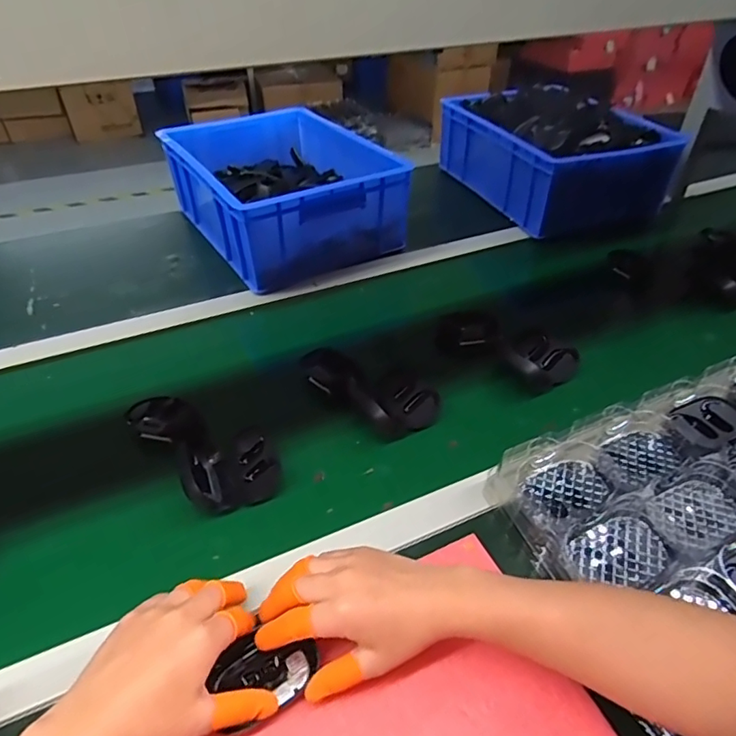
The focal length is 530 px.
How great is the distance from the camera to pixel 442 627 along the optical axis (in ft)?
1.232

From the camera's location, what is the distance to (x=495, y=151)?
996mm

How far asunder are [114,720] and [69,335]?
0.525m

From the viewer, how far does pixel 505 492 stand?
511 mm

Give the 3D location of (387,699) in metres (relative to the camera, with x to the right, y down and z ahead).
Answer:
(0.014, 0.249, 0.400)

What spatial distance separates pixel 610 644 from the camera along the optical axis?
1.166 feet

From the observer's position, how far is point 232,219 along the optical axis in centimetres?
76.1

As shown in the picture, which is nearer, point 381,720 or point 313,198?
point 381,720

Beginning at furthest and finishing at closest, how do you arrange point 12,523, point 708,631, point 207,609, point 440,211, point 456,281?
1. point 440,211
2. point 456,281
3. point 12,523
4. point 207,609
5. point 708,631

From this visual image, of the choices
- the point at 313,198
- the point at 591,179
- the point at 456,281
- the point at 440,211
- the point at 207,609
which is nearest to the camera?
the point at 207,609

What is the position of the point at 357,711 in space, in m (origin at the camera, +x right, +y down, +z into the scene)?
(-0.008, 0.254, 0.393)

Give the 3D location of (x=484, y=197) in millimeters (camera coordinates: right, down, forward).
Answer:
(235, -343, 1064)

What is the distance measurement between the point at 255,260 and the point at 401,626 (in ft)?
1.821

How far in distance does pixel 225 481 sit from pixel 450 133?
34.58 inches

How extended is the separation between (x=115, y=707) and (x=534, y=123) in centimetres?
103.8

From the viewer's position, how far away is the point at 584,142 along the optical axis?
0.933 m

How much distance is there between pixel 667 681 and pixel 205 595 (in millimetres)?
318

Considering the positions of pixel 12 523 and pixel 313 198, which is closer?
pixel 12 523

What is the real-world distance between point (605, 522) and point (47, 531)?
1.817 feet

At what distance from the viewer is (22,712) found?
0.406 meters

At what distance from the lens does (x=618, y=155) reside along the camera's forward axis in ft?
2.693

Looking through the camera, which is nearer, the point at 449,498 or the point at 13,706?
the point at 13,706

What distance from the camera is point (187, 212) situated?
983 mm
